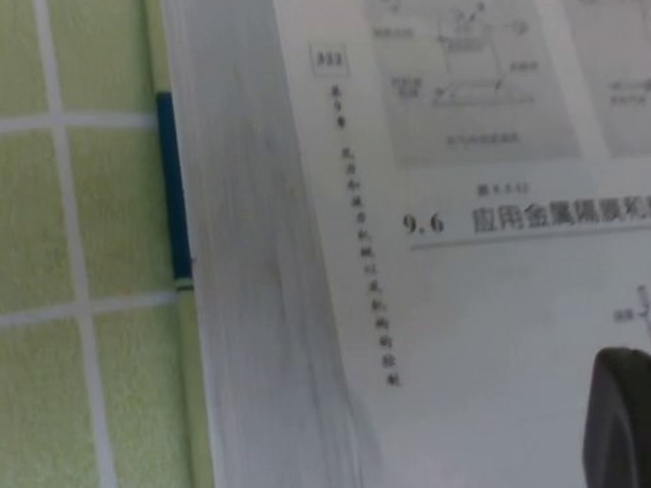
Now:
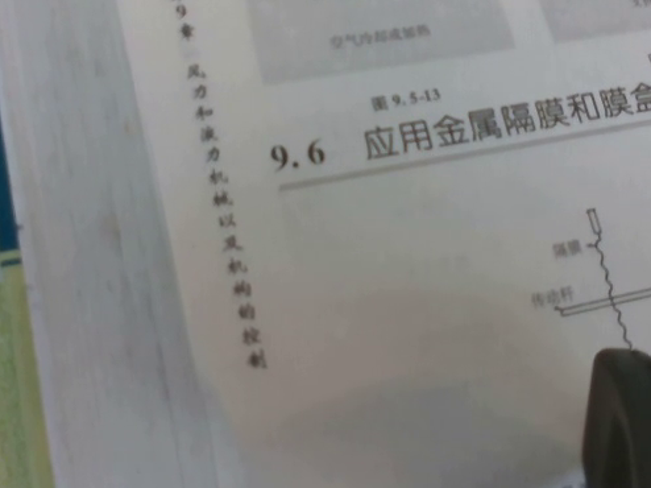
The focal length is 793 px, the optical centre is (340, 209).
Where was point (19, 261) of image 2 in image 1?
[191, 287]
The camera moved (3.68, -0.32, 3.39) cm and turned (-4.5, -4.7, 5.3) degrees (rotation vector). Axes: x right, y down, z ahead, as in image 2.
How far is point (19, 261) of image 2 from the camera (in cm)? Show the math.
In image 1: (191, 287)
Lens distortion: small
Without the rotation = (191, 287) rotated by (4.5, 4.7, -5.3) degrees = (263, 234)
Parallax in x = 263 − 19 = 244 px
Pixels from centre = 263 − 340 = -77 px
Depth = (focal length × move right − pixels from centre × move ahead) / parallax = (793 × 3.68 − (-77) × 3.39) / 244 = (2918.24 − (-261.03)) / 244 = 3179.27 / 244 = 13.0 cm
